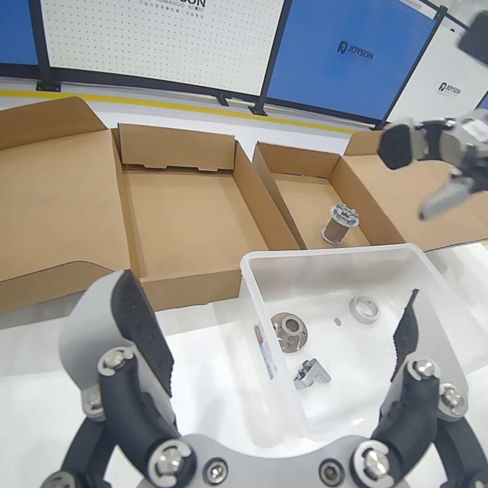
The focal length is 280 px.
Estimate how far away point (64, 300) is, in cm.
33.1
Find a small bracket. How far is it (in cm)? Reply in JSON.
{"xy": [312, 373], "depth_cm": 34.8}
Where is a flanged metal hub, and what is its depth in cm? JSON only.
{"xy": [291, 331], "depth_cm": 37.4}
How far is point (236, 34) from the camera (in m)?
1.591
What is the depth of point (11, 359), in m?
0.279
